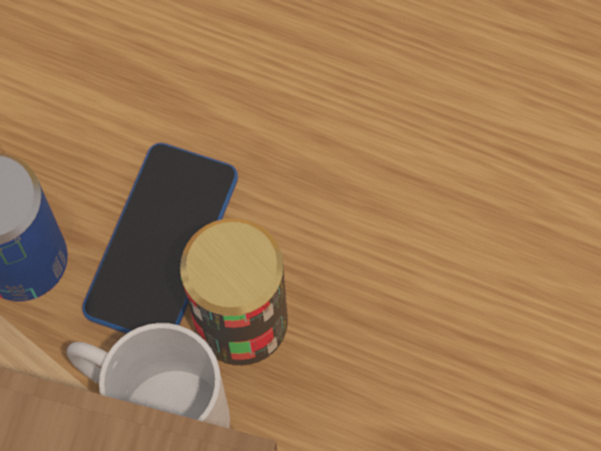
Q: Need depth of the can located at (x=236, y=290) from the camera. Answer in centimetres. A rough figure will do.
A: 101 centimetres
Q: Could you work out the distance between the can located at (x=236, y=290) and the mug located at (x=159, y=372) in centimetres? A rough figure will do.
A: 13 centimetres
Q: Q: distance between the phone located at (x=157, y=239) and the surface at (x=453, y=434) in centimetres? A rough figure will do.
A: 25 centimetres
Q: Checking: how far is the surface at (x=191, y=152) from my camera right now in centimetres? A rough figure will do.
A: 117 centimetres
